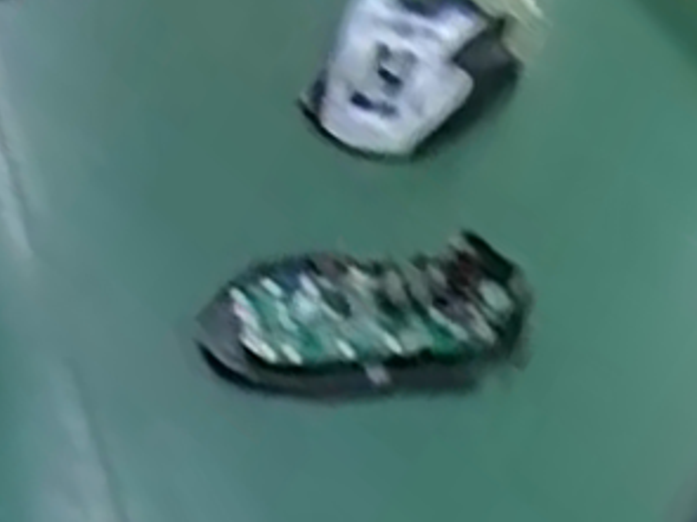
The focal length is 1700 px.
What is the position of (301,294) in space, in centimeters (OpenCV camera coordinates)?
(-1.7, 1.2, 62.0)

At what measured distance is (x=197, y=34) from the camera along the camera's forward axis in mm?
805

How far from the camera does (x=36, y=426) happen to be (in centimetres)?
59.4

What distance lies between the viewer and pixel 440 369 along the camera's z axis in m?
0.60

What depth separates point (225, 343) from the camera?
1.979 ft

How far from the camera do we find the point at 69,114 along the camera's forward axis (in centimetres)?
74.3

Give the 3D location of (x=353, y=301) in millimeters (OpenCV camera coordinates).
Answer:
(2, 15, 618)

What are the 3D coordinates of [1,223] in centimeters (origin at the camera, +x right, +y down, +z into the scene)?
(-13.9, -1.5, 68.5)

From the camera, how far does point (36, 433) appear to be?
0.59 metres

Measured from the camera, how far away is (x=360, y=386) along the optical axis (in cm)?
59.4

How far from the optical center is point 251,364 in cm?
59.4

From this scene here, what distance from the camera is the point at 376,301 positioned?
0.62 meters
